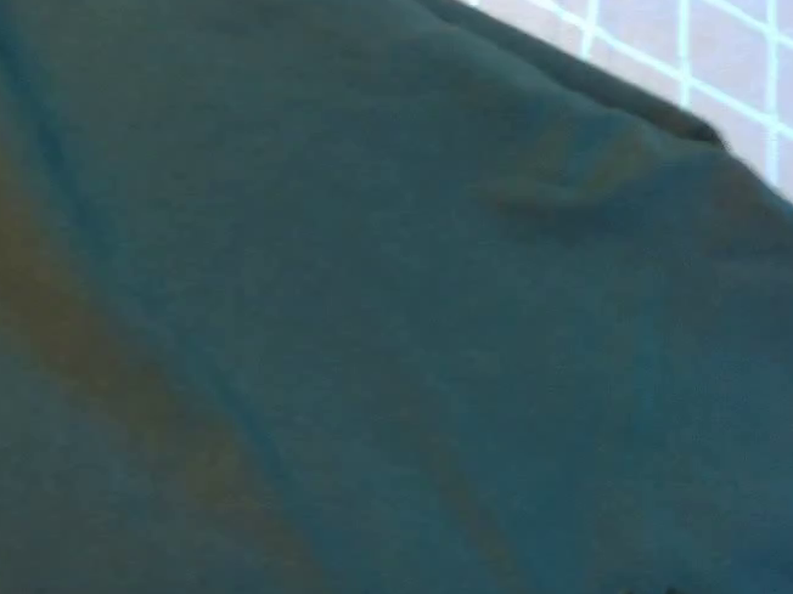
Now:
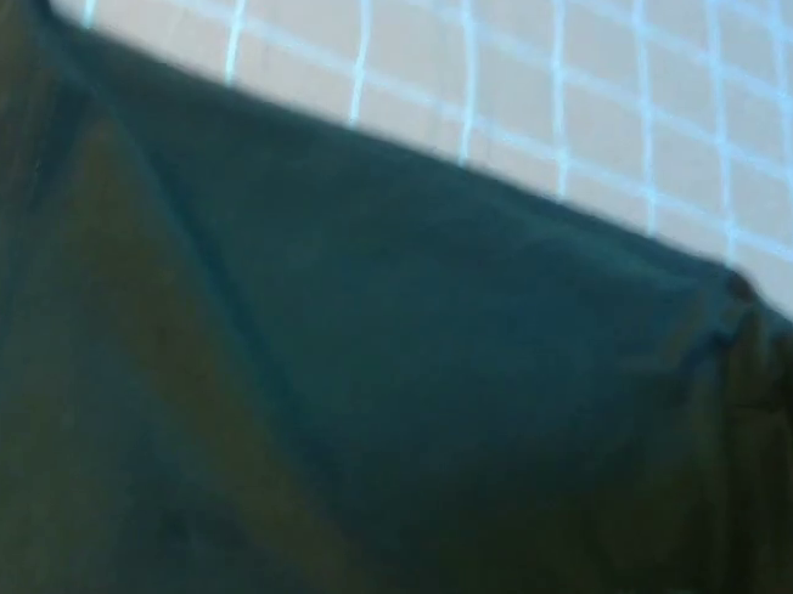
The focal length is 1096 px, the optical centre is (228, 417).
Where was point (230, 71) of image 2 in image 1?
out of view
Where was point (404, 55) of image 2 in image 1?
out of view
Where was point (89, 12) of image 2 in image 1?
out of view
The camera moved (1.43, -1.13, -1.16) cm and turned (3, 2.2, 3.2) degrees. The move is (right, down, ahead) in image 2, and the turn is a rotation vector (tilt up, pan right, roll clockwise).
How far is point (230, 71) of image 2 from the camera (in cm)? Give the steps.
Same point in image 1: out of view, so can't triangulate
Depth ≈ 34.8 cm
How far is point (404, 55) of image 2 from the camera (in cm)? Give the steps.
Same point in image 1: out of view, so can't triangulate
Depth ≈ 38.8 cm
